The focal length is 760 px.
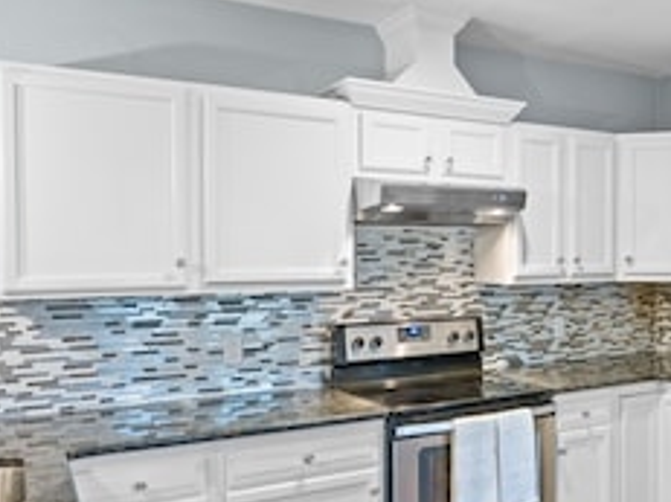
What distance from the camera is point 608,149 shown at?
12.2 ft

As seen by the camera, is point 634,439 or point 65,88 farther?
point 634,439

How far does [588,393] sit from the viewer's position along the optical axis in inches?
130

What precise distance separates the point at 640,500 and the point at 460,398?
1.22m

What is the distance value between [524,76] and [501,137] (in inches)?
26.9

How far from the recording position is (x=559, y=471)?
324cm

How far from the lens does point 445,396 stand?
3103 mm

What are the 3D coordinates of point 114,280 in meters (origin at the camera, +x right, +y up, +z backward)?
(-0.71, -0.10, -2.82)

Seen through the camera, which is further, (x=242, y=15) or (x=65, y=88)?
(x=242, y=15)

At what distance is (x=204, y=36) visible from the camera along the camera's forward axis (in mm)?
3302

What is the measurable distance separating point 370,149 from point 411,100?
286 millimetres

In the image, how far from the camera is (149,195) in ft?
9.41

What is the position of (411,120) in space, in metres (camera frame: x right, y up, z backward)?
(0.35, 0.56, -3.27)

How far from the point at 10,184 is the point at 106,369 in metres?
0.77

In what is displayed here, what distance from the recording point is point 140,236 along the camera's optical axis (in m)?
2.86

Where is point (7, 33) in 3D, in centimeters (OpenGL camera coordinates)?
(-111, 77, -304)

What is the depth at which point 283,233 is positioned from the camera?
3.04 m

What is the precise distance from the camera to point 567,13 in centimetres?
323

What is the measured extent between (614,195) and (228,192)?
6.45 ft

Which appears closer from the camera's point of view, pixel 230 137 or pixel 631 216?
pixel 230 137

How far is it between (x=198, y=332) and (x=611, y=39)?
2351mm
